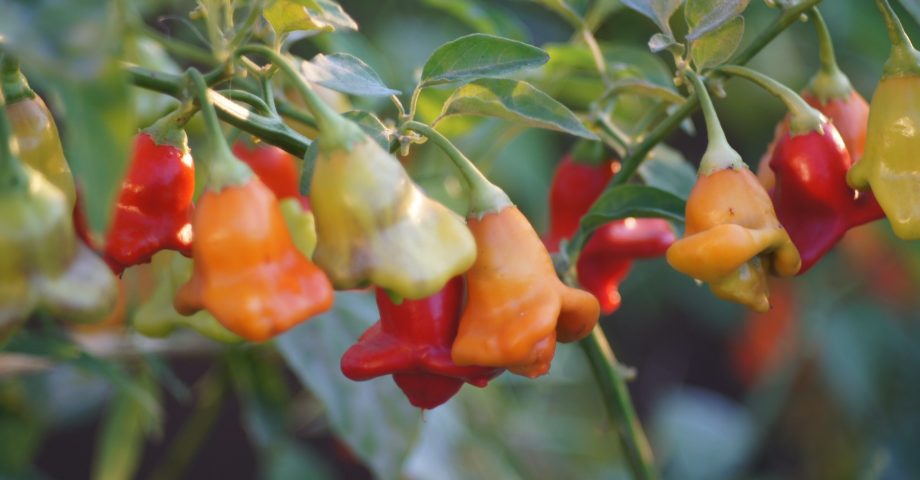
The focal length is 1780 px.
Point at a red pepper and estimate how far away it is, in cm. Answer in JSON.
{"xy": [608, 238], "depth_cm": 64.1}
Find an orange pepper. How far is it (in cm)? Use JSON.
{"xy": [517, 300], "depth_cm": 50.8}
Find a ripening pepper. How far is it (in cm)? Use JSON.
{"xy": [245, 250], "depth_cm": 47.3}
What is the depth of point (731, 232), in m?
0.51
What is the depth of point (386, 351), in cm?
53.2
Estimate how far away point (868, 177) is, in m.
0.54
